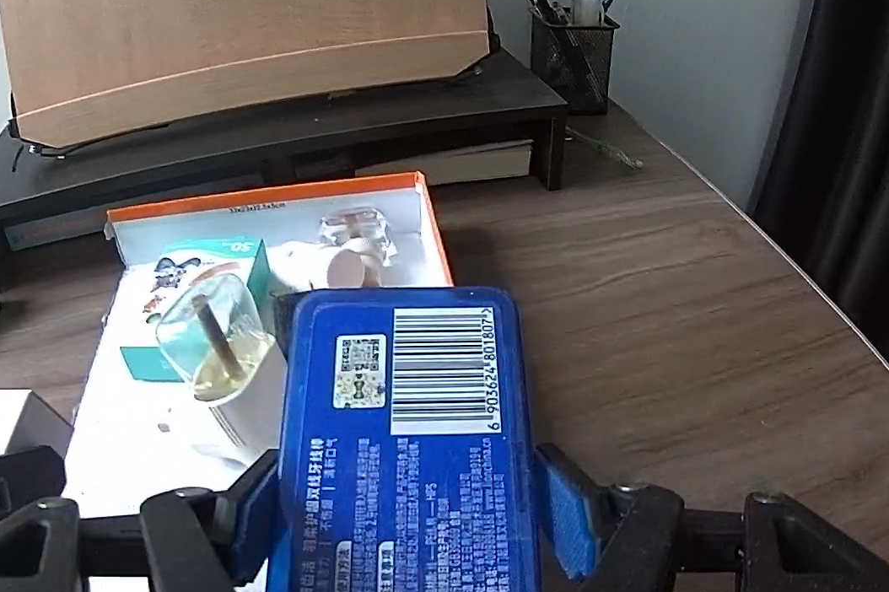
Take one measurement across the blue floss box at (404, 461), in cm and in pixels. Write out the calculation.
True size ≈ 5.1 cm
Endpoints: (280, 461), (530, 461)
Apparent size = 530 - 280 = 250 px
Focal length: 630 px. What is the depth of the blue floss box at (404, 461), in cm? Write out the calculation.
Distance from the camera = focal length * true size / apparent size = 630 * 5.1 / 250 = 12.9 cm
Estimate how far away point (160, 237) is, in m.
0.435
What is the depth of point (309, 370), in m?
0.137
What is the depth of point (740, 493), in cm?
28.1
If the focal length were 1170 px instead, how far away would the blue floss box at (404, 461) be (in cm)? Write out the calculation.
Distance from the camera = focal length * true size / apparent size = 1170 * 5.1 / 250 = 23.9 cm
